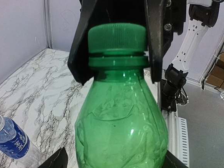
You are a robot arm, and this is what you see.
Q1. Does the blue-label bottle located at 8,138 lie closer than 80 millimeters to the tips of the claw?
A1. no

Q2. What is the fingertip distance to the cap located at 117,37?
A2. It's 85 millimeters.

